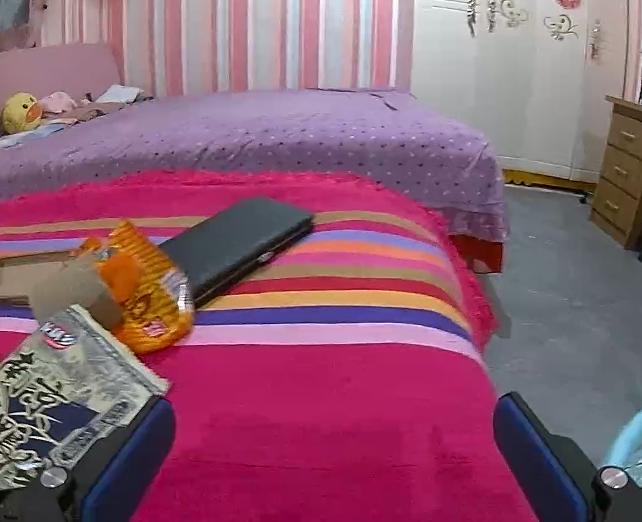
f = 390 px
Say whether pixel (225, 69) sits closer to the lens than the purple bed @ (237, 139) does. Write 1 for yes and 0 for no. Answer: 0
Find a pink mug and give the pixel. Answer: No pink mug in this image
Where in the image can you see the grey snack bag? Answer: (47, 398)
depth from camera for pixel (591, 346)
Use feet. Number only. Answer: 3.1
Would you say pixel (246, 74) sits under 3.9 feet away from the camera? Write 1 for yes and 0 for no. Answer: 0
